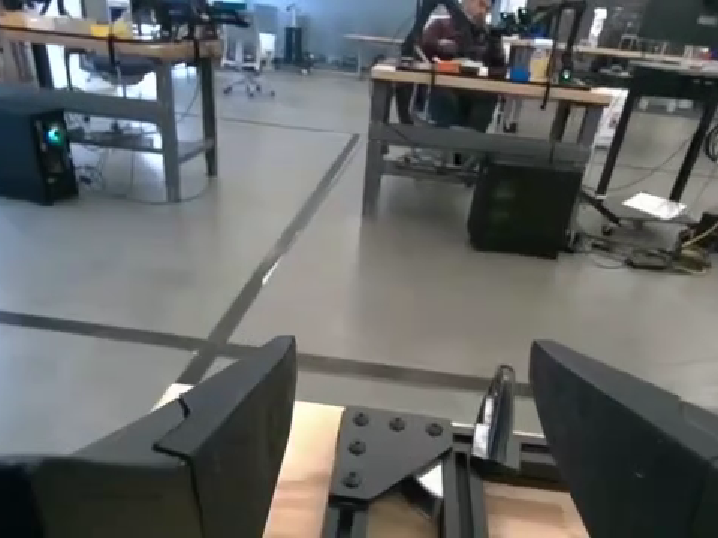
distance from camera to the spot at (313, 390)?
110 centimeters
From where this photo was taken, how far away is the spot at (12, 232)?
173 centimeters
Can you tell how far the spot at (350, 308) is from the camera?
142 centimeters
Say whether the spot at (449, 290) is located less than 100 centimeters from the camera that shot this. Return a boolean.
false
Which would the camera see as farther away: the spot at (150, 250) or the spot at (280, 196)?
the spot at (280, 196)
